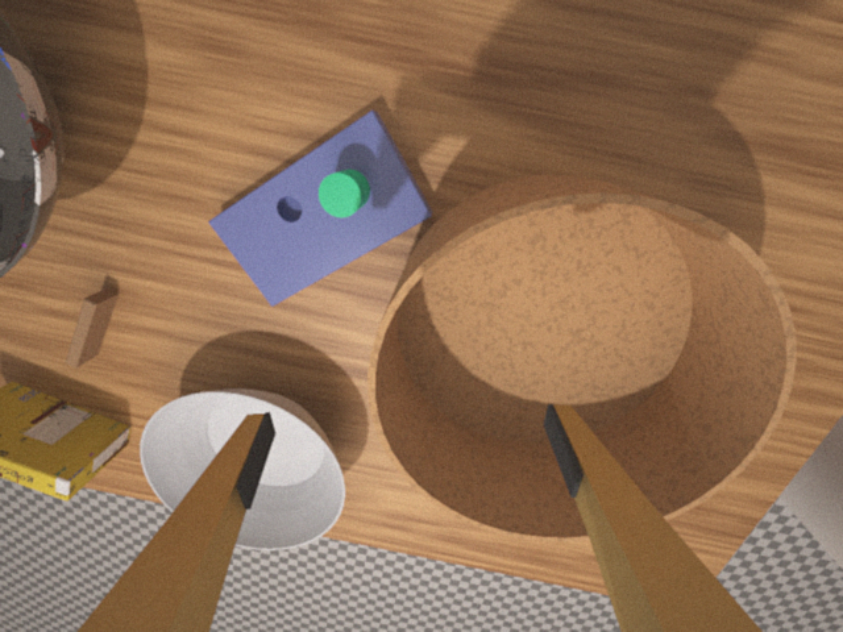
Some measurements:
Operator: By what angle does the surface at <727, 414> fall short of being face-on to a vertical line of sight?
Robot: 90 deg
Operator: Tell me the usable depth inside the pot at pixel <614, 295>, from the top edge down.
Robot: 6 centimeters
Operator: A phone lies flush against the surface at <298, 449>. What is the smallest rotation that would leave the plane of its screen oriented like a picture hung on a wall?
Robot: 90 deg
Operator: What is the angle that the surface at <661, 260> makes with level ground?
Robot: 0 deg
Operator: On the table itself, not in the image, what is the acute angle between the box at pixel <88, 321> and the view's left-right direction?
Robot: 57 deg
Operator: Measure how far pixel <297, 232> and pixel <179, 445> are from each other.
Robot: 16 centimeters
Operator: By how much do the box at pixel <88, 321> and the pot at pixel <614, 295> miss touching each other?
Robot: 16 centimeters
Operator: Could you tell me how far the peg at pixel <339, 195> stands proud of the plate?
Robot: 2 centimeters
